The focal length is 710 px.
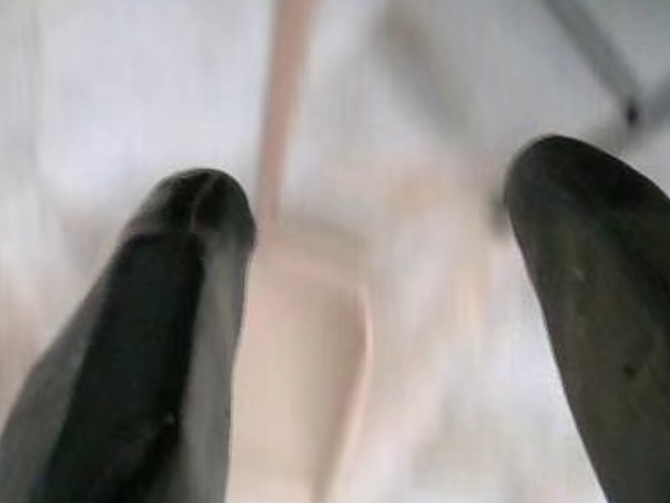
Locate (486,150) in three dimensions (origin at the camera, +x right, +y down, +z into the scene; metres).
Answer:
(0.172, -0.116, 0.810)

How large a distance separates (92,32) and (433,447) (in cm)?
57.8

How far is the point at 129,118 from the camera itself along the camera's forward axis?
2.529 ft

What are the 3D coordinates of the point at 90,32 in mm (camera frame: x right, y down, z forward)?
(-279, -250, 786)

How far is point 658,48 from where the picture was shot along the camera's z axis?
87.9cm

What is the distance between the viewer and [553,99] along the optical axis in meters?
0.835

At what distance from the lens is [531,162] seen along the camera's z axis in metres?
0.100

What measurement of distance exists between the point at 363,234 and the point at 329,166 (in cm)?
8.6

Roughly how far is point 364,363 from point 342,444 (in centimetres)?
7.9

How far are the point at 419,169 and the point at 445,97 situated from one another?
9.7 centimetres

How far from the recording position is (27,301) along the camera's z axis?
703 mm

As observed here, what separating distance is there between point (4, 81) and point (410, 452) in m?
0.585

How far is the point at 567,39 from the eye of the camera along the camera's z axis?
869mm

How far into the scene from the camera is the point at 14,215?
730mm

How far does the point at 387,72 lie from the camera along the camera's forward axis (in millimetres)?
817

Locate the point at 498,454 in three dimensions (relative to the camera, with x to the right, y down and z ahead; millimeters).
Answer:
(157, 194, 711)

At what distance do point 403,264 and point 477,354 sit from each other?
0.116 metres

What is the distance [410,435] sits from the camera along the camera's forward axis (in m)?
0.702
